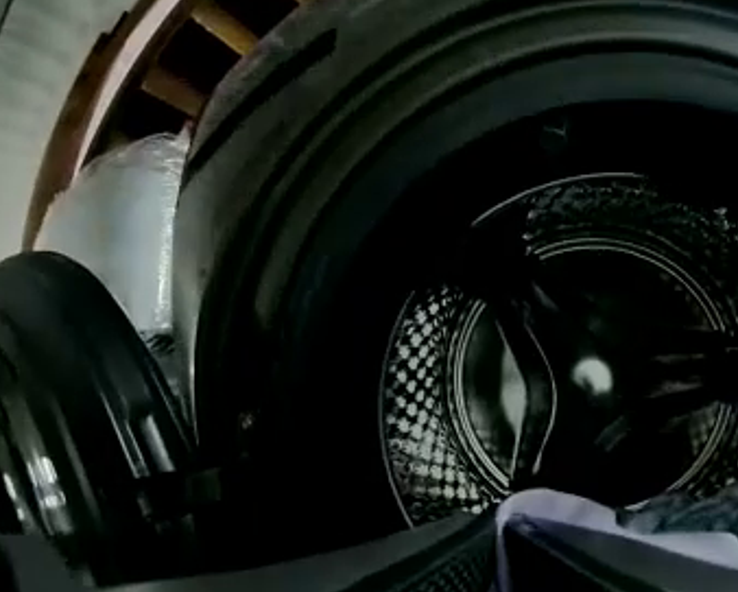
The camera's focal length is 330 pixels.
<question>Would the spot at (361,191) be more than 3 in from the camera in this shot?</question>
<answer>Yes.</answer>
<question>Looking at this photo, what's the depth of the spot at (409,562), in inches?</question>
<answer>2.6 in.</answer>
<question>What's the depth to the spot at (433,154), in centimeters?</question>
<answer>15.0 cm.</answer>
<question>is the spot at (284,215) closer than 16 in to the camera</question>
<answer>Yes.</answer>
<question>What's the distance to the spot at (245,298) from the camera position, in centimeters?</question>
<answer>20.5 cm.</answer>
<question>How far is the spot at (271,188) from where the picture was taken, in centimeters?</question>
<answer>20.2 cm.</answer>
